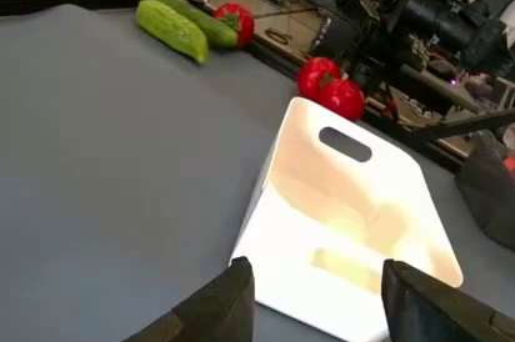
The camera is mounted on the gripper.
- larger camera distance the cucumber @ 161,21 or the red tomato @ 236,16: the red tomato
- the cucumber @ 161,21 span across: 0.045m
- the cucumber @ 161,21 overall length: 0.114m
- the cucumber @ 161,21 → the red tomato @ 236,16 length: 0.167m
